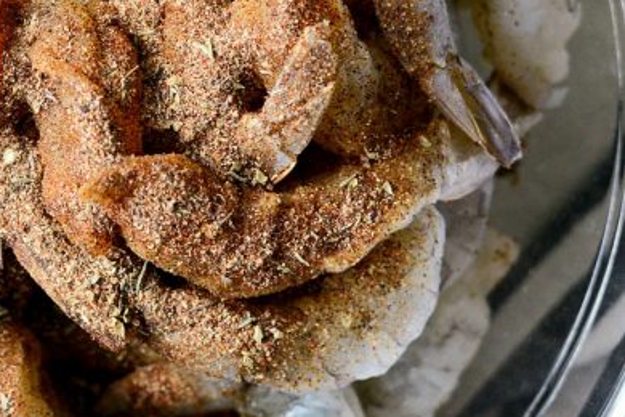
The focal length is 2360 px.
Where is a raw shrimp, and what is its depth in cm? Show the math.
Position in the image: (226, 327)
Endpoints: (28, 273), (422, 324)
Size in pixels = sqrt((422 - 28)^2 + (324 - 273)^2) = 397 px
Actual size: about 7.0 cm
Depth = focal length * actual size / size in pixels = 2360 * 7.0 / 397 = 41.6 cm
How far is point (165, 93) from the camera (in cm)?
41.4
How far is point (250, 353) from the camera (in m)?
0.412
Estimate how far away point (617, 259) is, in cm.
46.8
